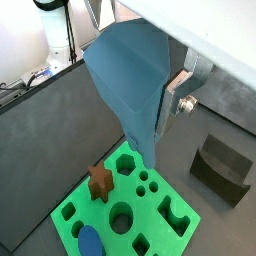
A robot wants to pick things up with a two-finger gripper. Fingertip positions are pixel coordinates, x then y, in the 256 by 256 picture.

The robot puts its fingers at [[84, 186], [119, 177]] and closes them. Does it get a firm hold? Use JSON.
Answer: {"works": true}

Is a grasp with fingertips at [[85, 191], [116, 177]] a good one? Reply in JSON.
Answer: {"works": true}

